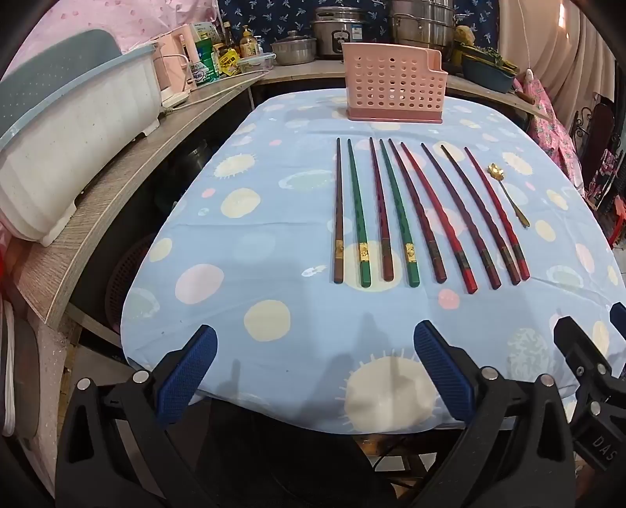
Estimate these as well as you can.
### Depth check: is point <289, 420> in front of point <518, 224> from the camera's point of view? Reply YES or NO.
YES

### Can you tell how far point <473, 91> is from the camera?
503 mm

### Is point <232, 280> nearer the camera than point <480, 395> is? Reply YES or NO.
NO

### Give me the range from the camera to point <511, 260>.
171 mm

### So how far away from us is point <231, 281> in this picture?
199 mm

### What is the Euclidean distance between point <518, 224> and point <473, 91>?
632 mm

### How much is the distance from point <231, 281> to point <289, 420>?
122 mm

